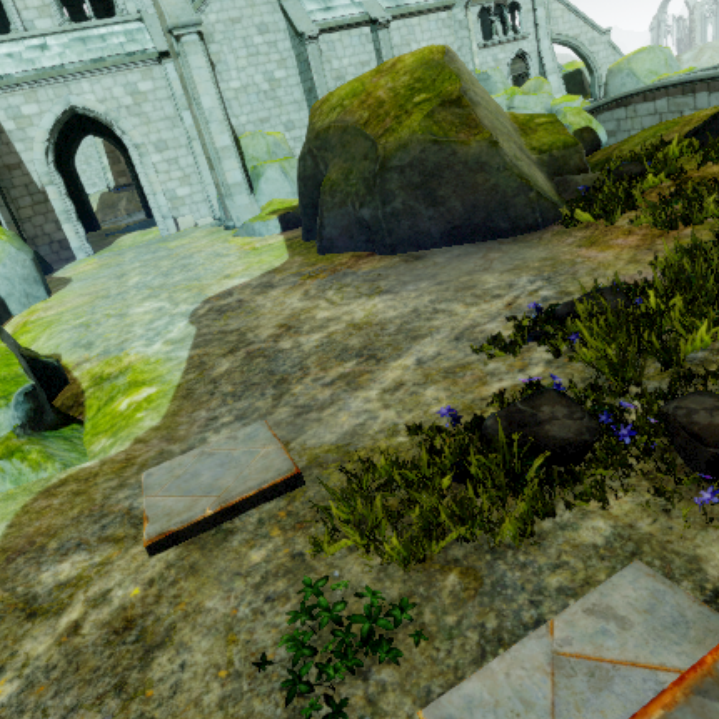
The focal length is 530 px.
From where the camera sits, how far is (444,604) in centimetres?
255

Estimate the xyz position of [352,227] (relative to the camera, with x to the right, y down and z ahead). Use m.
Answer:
(-0.12, -2.52, 9.92)

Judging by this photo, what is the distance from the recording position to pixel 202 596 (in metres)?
2.98

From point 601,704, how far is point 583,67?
4007cm

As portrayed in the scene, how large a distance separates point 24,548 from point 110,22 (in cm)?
1940

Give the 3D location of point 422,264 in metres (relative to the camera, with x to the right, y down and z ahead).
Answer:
(1.00, -1.52, 8.26)

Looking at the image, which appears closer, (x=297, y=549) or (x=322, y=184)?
(x=297, y=549)

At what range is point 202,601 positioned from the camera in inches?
116

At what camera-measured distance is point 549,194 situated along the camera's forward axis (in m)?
8.67

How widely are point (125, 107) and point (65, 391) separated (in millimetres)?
14147

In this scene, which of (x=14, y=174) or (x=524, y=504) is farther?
(x=14, y=174)

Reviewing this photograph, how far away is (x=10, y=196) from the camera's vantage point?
1738 cm

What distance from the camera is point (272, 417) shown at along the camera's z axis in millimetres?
4904

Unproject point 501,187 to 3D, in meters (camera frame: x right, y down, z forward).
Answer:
(2.35, -2.86, 8.55)

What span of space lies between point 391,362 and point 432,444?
196 centimetres

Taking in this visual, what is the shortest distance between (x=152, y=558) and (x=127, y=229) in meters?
26.9

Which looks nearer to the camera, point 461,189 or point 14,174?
point 461,189

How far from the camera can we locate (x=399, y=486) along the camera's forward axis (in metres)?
3.31

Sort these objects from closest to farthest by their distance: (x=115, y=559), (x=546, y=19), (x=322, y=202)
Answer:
(x=115, y=559), (x=322, y=202), (x=546, y=19)

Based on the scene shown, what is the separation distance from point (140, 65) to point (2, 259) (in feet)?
30.3

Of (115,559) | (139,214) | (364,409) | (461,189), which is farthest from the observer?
(139,214)

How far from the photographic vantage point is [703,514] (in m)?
2.54

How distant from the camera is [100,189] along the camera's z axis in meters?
49.7
